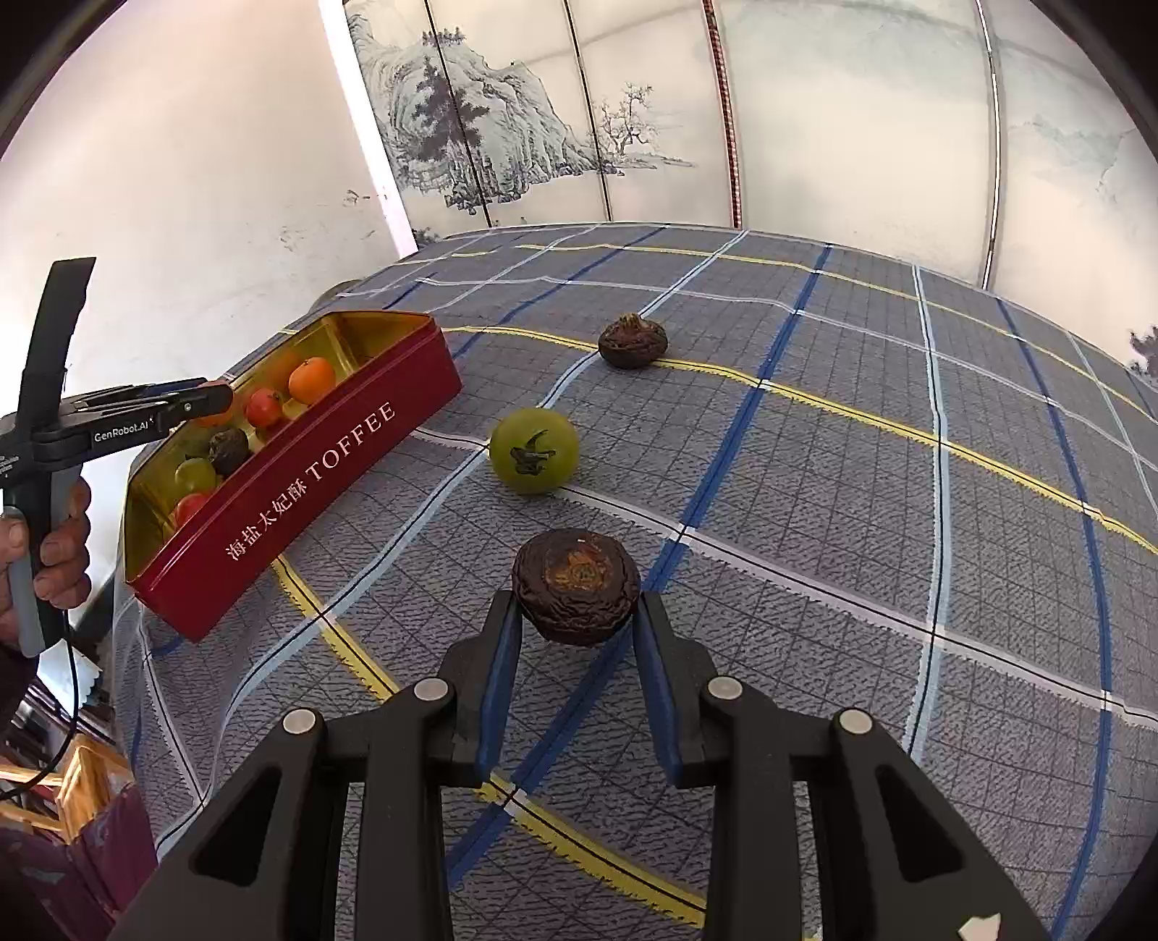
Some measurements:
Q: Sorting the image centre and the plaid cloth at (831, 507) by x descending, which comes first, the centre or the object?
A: the object
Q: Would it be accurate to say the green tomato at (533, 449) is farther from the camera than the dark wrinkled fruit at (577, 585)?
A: yes
